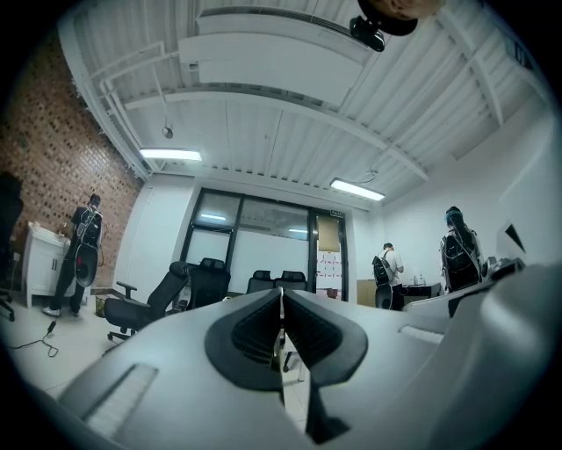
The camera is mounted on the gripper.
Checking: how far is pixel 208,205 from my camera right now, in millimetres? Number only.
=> 2509
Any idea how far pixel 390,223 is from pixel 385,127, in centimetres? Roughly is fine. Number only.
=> 208
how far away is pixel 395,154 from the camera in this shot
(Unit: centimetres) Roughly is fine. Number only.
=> 140
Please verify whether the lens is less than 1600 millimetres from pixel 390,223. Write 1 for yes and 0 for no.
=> 0
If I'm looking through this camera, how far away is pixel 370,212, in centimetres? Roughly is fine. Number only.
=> 288
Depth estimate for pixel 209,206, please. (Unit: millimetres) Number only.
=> 2506
